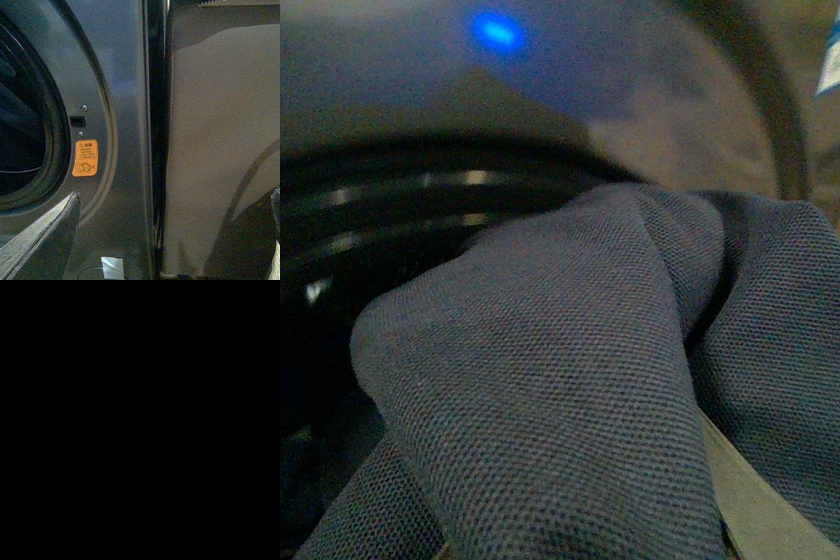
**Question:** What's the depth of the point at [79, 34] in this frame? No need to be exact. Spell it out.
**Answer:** Twenty-four centimetres

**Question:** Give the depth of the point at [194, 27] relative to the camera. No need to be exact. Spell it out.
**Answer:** Twenty-four centimetres

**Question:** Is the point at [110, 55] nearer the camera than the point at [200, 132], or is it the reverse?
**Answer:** The point at [110, 55]

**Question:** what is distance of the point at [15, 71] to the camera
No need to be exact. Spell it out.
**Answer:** Twenty-nine centimetres

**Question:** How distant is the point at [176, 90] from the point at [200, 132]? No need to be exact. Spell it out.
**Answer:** Six centimetres

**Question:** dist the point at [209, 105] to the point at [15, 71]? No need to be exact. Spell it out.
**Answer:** Twenty-four centimetres

